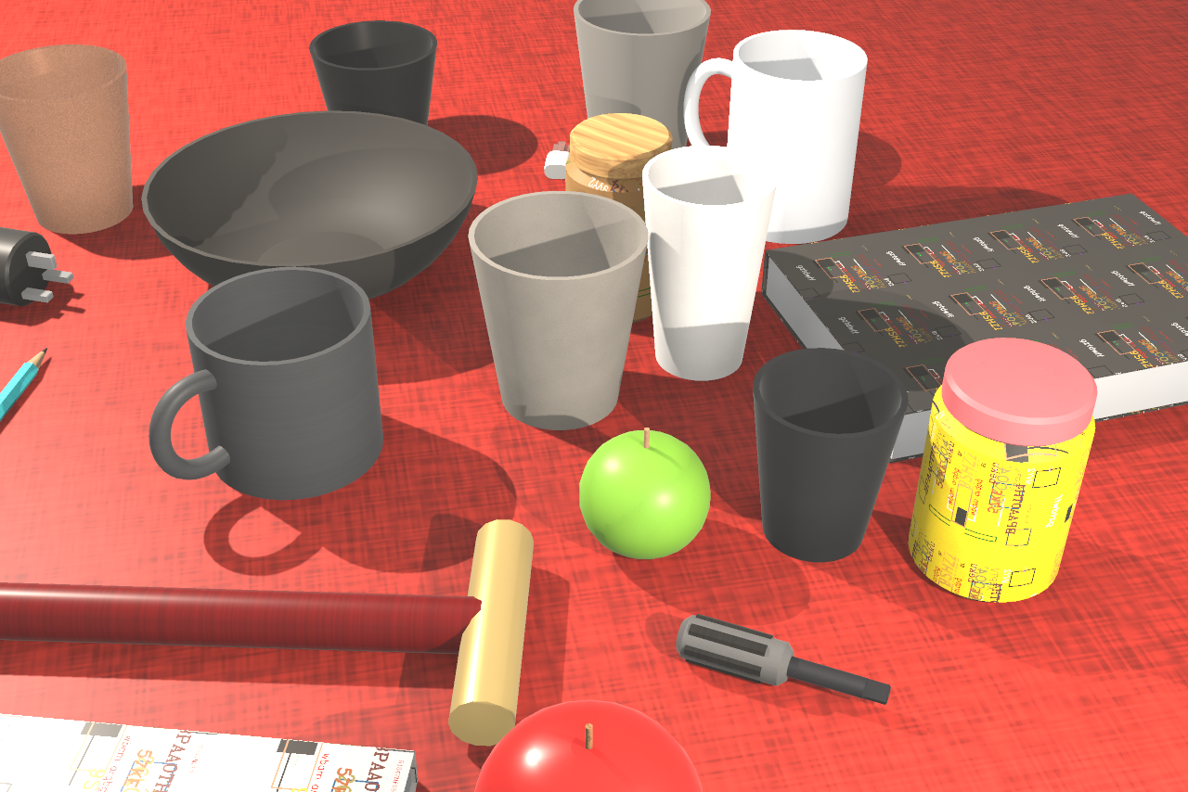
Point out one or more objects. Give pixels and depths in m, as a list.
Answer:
- hammer (319, 623): 0.617 m
- jar (1002, 468): 0.609 m

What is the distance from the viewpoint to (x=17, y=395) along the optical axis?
30.54 inches

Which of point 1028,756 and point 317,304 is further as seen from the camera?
point 317,304

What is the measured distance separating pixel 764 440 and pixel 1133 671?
0.187 metres

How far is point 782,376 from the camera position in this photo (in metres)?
0.678

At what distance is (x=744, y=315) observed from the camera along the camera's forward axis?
2.569ft

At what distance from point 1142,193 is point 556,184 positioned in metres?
0.397

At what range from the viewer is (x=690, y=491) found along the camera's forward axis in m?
0.654

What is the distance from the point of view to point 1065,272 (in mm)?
837

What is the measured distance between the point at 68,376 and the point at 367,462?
0.193 meters

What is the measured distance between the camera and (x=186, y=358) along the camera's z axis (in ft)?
2.671

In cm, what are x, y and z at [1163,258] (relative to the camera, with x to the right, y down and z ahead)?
(33.4, -8.1, 85.0)

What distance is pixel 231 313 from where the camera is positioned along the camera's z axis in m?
0.736

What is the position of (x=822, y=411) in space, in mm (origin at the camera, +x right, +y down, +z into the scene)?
(109, 7, 693)

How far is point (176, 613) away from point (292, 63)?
641mm

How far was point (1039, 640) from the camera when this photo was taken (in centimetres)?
64.1

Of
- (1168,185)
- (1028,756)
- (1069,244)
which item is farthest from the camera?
(1168,185)

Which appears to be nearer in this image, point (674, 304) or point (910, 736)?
point (910, 736)
